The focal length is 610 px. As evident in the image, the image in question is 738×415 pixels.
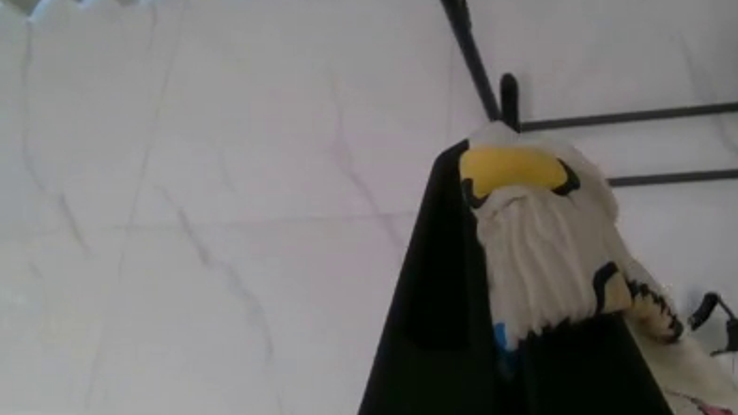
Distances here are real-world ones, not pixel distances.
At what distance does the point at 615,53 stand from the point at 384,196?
0.582 m

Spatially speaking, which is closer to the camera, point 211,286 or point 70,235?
point 211,286

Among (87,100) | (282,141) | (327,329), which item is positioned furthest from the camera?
(87,100)

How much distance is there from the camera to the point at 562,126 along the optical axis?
1.229 metres

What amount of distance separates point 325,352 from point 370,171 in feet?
1.287

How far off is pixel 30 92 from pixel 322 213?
1.003 m

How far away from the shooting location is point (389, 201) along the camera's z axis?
4.318ft

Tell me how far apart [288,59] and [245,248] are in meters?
0.486

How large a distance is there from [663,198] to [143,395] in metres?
1.129

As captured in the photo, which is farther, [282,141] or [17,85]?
[17,85]

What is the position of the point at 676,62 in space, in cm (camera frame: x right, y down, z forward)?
(63.6, -29.8, 119.2)

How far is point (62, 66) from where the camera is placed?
178.0 cm

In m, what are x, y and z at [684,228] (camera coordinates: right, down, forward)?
(0.588, 0.040, 1.090)

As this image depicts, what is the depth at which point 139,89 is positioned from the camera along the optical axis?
5.446 ft

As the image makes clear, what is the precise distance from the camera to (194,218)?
1466mm

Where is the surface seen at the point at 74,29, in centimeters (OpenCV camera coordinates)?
(-84.8, -51.8, 181.7)

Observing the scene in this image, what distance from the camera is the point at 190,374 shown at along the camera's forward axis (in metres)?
1.327

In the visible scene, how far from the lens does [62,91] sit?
1750 millimetres

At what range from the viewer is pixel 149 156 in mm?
1572

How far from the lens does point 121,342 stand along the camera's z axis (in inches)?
55.61

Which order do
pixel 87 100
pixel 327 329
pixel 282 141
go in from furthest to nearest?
pixel 87 100, pixel 282 141, pixel 327 329

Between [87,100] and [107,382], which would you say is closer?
[107,382]

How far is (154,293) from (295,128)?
1.600 ft
